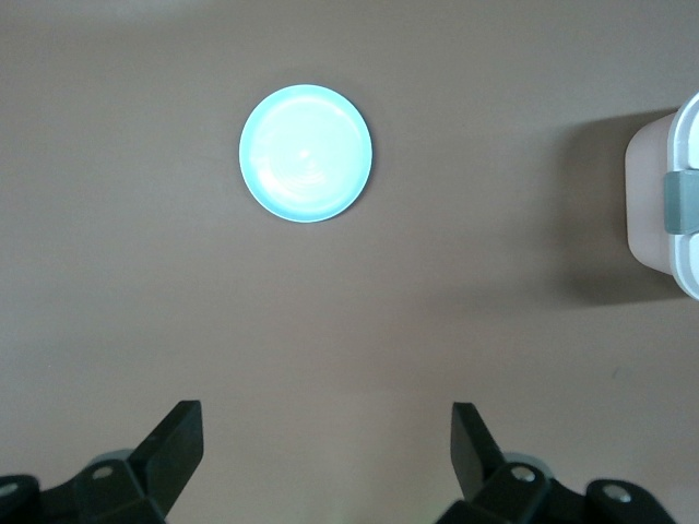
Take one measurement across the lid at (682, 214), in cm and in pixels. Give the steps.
Real size ≈ 18.7 cm
Edge pixels: (682, 106), (682, 287)
Size in the image = 287 − 106 = 181 px
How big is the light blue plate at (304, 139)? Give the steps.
Real size ≈ 18.5 cm
Edge pixels: (305, 85), (305, 222)
Size in the image = 222 − 85 = 137 px
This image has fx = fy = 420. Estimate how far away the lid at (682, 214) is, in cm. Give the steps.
Depth = focal length × real size ÷ size in the image = 420 × 18.7 ÷ 181 = 43.4 cm
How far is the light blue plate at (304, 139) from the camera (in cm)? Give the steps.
Depth = focal length × real size ÷ size in the image = 420 × 18.5 ÷ 137 = 56.7 cm
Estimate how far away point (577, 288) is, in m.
0.60
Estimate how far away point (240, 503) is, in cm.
69.5
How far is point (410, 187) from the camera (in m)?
0.60
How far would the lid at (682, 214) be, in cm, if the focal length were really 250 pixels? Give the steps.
Depth = focal length × real size ÷ size in the image = 250 × 18.7 ÷ 181 = 25.8 cm
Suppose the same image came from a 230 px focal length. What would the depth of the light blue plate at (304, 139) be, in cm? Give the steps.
Depth = focal length × real size ÷ size in the image = 230 × 18.5 ÷ 137 = 31.1 cm
